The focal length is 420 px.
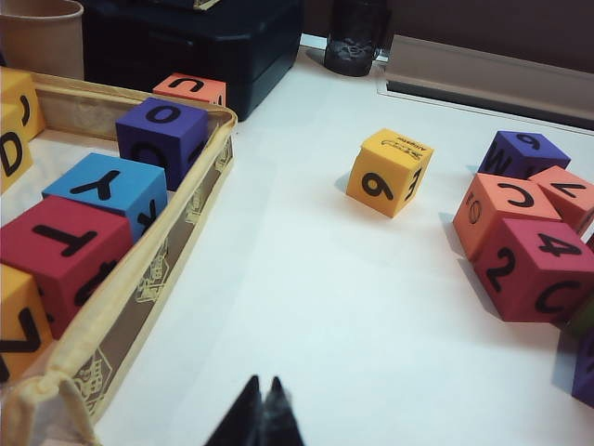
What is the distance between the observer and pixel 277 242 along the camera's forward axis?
31.2 cm

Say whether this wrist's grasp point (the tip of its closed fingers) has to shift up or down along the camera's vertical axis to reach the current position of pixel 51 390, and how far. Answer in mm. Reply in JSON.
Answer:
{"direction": "down", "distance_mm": 20}

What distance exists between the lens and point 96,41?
1.348ft

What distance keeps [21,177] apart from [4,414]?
0.782ft

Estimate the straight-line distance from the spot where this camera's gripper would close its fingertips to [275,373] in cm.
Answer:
14.0

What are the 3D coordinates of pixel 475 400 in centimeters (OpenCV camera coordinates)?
(9.4, 9.8, 23.4)

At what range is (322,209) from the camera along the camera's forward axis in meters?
0.354

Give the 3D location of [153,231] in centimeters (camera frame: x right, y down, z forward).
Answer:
(-8.2, 0.4, 23.0)

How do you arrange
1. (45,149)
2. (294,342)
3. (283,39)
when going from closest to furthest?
1. (294,342)
2. (45,149)
3. (283,39)

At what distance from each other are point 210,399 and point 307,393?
0.164 feet

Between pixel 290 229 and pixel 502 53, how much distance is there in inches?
21.81

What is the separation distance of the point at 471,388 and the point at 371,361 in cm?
5.7

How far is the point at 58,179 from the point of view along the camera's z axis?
0.246 meters

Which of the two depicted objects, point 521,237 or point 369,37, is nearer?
point 521,237

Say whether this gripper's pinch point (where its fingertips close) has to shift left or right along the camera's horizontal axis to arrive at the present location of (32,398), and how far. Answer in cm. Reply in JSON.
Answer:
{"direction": "left", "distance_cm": 8.2}

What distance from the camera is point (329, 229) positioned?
33.4 centimetres

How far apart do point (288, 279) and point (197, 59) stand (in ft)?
0.801

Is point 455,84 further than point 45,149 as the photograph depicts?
Yes

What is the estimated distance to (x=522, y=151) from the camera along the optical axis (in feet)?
1.272

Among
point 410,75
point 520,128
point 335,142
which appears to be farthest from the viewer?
point 410,75

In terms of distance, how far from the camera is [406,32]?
0.671 metres

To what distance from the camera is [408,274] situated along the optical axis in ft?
1.008

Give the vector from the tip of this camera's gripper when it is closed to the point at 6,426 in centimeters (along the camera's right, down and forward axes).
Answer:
(-9.3, 3.2, 4.8)

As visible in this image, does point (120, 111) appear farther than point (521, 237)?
Yes

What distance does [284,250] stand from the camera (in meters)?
0.306

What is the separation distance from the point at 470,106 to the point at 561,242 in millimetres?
390

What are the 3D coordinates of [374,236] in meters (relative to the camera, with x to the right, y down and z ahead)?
(0.056, 0.010, 0.336)
